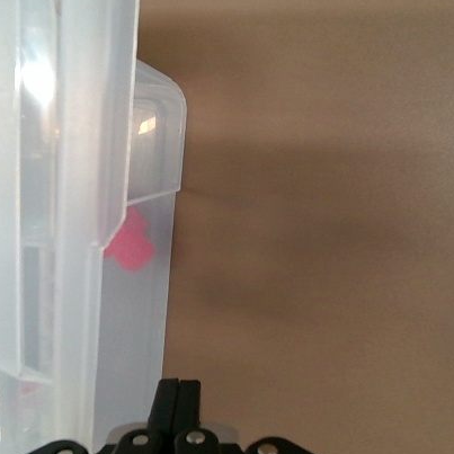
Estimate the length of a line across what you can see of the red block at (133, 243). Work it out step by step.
Physical size ≈ 3.5 cm
Opposite edges: (121, 267), (146, 221)
Size in pixels = √((146 − 121)² + (267 − 221)²) = 52 px
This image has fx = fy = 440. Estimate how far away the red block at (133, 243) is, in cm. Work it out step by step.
Distance from the camera = focal length × physical size ÷ size in pixels = 440 × 3.5 ÷ 52 = 29.6 cm
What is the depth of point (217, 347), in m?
0.314
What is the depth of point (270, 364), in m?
0.300
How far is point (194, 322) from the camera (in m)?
0.318
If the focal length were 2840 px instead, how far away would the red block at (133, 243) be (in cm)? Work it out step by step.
Distance from the camera = focal length × physical size ÷ size in pixels = 2840 × 3.5 ÷ 52 = 191.2 cm
